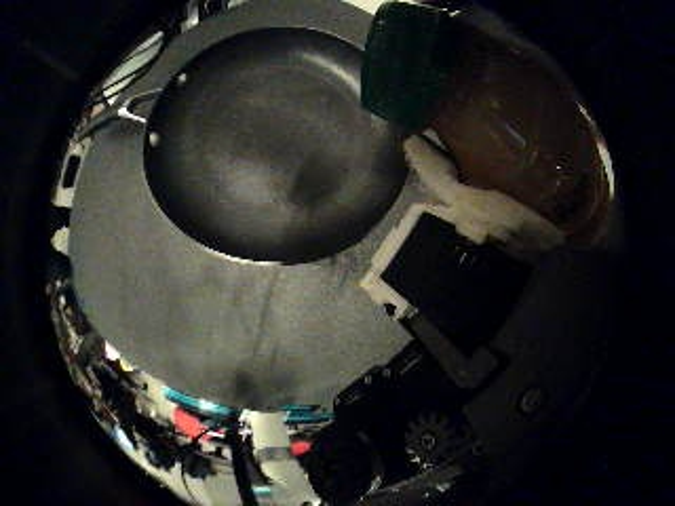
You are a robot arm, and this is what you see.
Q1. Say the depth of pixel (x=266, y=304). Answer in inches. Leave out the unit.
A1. 6.9

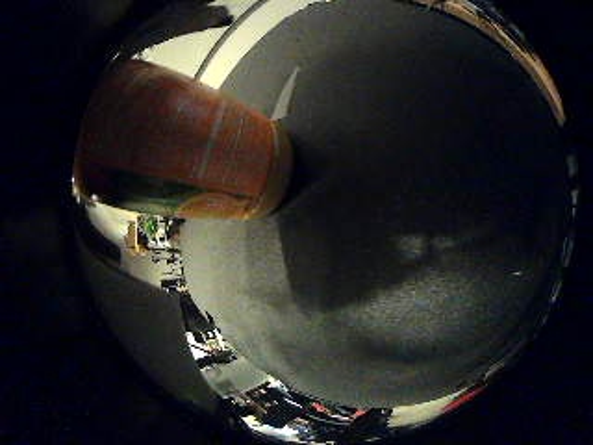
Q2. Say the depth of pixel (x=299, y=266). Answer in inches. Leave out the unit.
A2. 2.9

